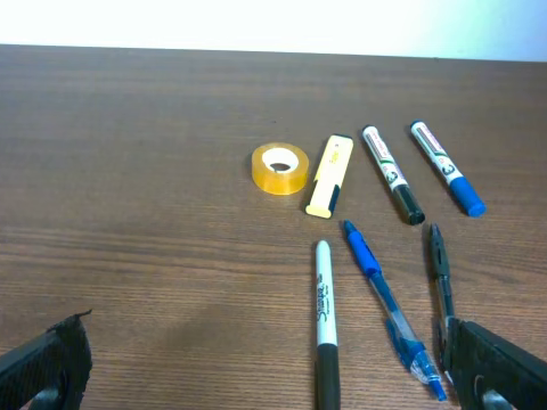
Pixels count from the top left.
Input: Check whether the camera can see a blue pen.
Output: Yes.
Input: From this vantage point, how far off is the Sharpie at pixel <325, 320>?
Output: ~23.9 cm.
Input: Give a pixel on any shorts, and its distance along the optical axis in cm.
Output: I can't find the shorts in this picture.
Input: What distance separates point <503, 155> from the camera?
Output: ~39.4 cm.
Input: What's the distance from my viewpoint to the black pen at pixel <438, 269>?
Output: ~27.5 cm.
